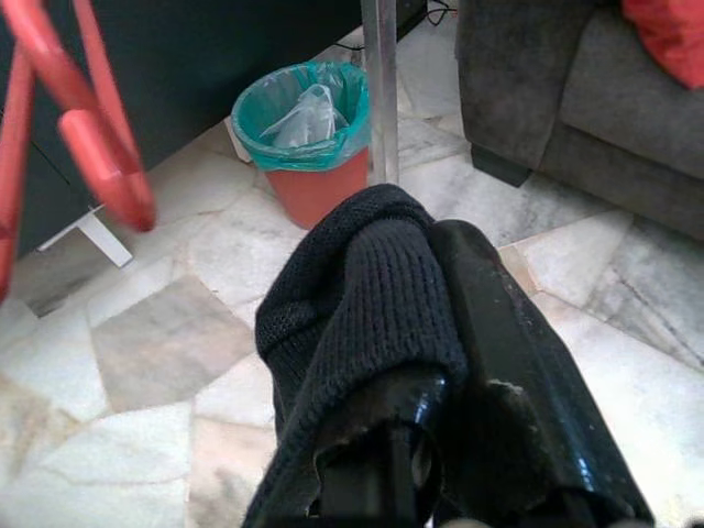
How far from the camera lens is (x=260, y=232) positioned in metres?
0.96

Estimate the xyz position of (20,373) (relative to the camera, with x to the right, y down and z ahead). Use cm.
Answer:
(-62.4, 21.6, 83.9)

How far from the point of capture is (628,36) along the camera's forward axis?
1.891ft

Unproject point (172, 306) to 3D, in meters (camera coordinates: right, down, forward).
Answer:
(-0.357, 0.095, 0.882)

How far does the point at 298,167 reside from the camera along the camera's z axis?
0.73 metres

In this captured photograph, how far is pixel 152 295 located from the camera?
0.90 metres

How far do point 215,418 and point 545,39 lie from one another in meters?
0.80

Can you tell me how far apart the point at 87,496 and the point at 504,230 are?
33.92 inches

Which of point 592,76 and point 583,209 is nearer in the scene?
point 592,76

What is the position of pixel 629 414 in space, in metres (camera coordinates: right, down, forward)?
(0.424, 0.239, 0.684)

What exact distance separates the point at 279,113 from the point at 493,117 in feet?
1.34

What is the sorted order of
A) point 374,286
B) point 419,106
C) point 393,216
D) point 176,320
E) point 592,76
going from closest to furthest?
point 374,286
point 393,216
point 592,76
point 176,320
point 419,106

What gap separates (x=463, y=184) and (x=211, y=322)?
0.60 metres

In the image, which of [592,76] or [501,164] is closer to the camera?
[592,76]

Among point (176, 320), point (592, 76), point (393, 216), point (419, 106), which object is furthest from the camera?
point (419, 106)

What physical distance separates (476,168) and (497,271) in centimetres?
97.8

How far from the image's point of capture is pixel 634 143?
0.66m

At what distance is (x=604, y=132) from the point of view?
0.69 m

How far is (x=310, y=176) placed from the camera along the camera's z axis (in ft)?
2.53

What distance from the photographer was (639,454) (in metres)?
0.65

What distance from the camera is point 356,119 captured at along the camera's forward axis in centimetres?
71.4

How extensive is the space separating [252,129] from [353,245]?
79.6 cm

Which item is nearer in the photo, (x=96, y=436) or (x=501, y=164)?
(x=96, y=436)
